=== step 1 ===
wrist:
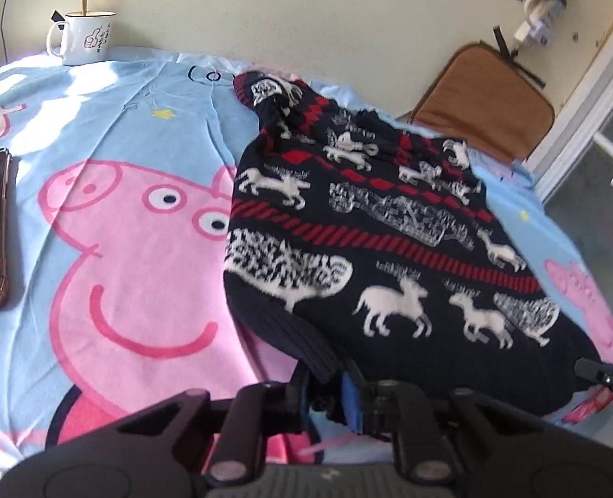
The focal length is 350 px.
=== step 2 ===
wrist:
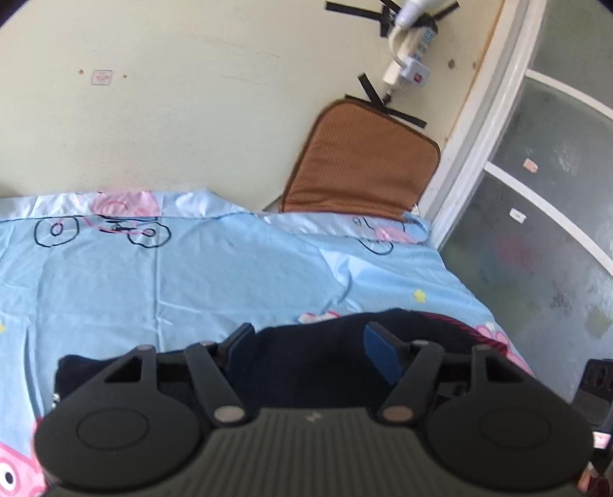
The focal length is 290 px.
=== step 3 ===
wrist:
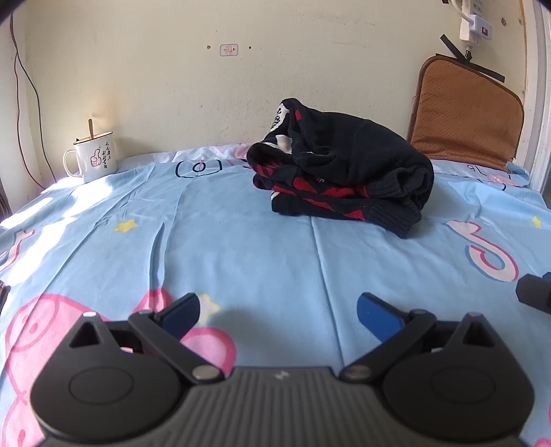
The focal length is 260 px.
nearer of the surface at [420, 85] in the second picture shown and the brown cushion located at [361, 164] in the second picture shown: The surface at [420, 85] in the second picture shown.
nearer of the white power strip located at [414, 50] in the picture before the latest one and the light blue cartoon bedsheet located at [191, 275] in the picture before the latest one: The light blue cartoon bedsheet.
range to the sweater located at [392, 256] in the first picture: 26.4cm.
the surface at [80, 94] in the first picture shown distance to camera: 31.6cm.
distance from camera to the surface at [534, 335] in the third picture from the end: 27.5cm.
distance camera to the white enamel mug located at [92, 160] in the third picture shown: 37.0cm.
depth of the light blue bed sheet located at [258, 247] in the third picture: 21.8cm.
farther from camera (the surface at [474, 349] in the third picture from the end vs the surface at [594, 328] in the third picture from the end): The surface at [594, 328] in the third picture from the end.
